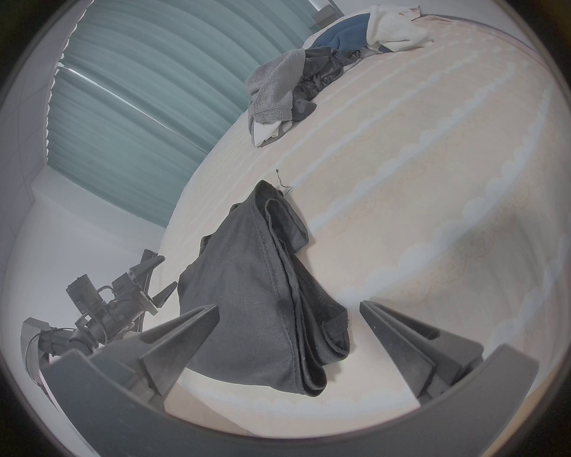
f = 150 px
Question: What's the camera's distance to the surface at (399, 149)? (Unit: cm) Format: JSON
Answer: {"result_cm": 11.8}

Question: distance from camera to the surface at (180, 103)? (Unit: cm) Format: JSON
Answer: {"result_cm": 99.4}

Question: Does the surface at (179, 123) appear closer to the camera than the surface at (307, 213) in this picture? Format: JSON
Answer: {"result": false}

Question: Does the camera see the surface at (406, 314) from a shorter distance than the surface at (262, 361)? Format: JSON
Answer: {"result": true}

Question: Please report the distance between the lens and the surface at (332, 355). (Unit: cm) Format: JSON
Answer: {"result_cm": 8.4}

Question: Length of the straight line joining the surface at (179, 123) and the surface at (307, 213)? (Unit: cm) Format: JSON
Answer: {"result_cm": 174.8}

